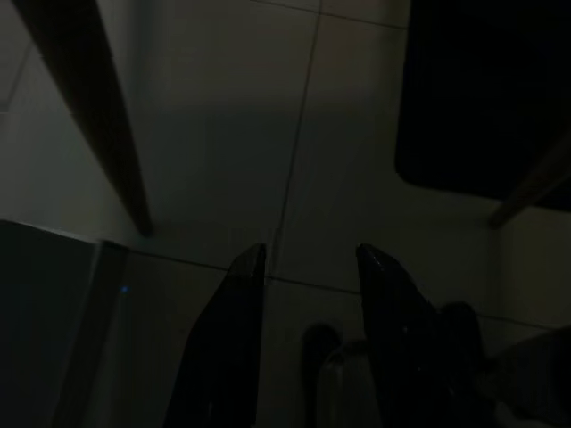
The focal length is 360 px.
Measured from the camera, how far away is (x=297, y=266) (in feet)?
2.176

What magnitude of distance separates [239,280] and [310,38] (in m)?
0.791

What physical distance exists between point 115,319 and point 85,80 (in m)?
0.477

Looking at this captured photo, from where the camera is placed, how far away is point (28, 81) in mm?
712

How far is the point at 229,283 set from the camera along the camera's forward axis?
8.4cm

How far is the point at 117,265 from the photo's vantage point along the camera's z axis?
0.626 meters

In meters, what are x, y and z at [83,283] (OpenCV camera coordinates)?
(-0.313, 0.107, 0.549)

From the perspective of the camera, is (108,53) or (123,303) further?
(123,303)

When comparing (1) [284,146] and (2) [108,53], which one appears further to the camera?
(1) [284,146]

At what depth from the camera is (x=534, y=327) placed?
26.03 inches

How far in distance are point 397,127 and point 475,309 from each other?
38.7 cm

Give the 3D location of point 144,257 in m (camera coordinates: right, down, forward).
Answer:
(-0.255, 0.077, 0.648)

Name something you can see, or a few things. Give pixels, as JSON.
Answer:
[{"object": "floor", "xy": [232, 134]}]

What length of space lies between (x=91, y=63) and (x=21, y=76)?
61.6 cm

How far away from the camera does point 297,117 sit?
2.378 ft

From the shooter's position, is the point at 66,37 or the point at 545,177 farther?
the point at 545,177

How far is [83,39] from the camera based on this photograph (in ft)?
0.812

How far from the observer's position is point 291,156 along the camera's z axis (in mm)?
707
